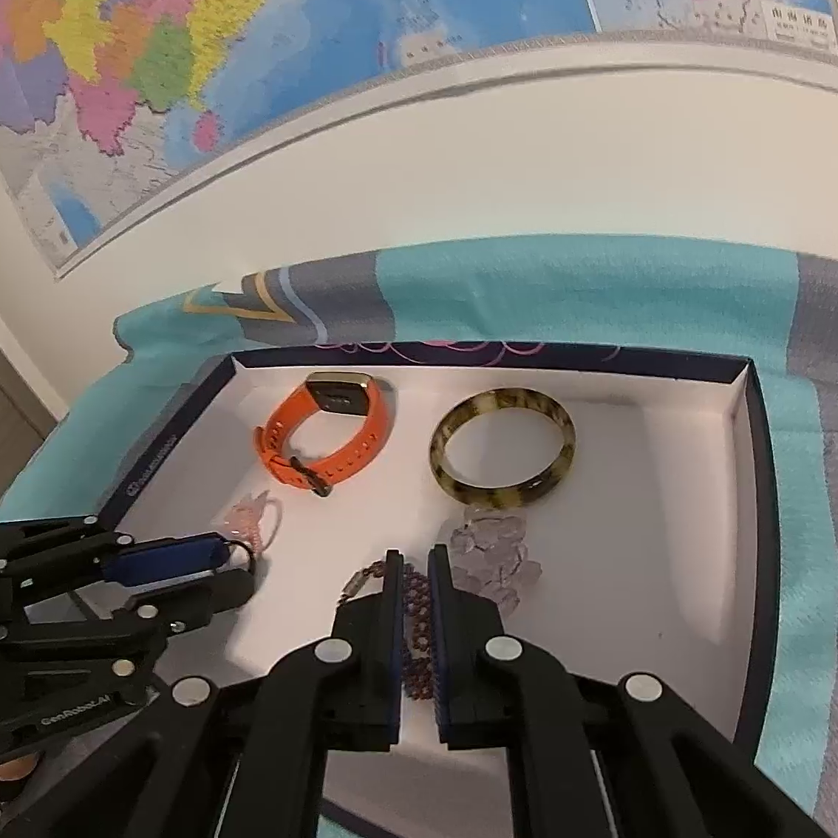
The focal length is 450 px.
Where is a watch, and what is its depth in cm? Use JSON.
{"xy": [334, 392], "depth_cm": 22.9}
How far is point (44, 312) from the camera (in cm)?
68.7
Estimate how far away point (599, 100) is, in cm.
15.9
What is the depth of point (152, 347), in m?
0.470
